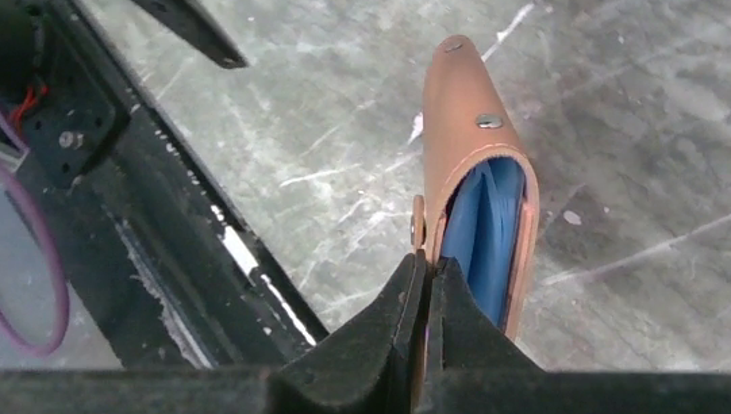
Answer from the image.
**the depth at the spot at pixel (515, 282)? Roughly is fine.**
roughly 0.14m

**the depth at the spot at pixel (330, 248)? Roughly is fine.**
roughly 0.32m

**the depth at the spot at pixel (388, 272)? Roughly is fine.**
roughly 0.30m

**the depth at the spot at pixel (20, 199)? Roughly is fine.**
roughly 0.42m

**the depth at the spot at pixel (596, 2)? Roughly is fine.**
roughly 0.25m

